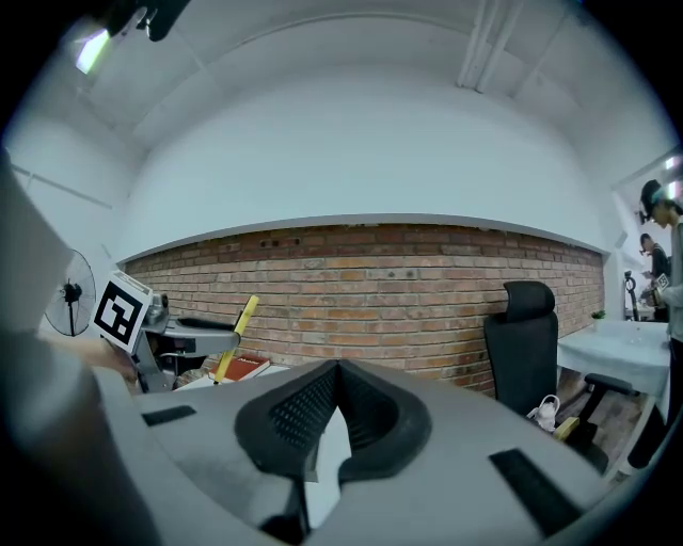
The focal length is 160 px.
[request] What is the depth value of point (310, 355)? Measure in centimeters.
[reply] approximately 68.0 cm
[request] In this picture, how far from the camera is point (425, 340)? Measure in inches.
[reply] approximately 24.9 in
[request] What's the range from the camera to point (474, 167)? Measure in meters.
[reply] approximately 0.557 m
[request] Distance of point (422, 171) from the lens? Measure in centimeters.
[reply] approximately 58.1 cm
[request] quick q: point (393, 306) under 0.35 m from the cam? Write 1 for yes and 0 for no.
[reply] 0
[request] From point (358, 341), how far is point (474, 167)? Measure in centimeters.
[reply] approximately 98.6 cm
